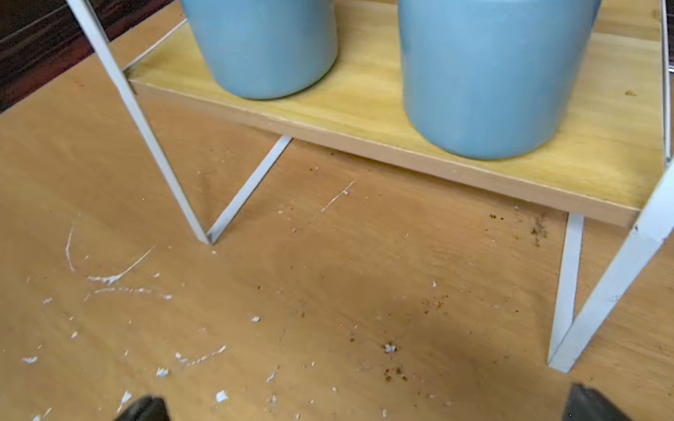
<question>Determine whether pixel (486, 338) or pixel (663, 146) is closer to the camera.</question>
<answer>Pixel (663, 146), by the look of it.</answer>
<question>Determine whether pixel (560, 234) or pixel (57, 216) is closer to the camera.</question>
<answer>Pixel (560, 234), by the look of it.</answer>
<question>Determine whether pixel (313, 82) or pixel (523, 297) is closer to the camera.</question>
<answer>Pixel (313, 82), by the look of it.</answer>
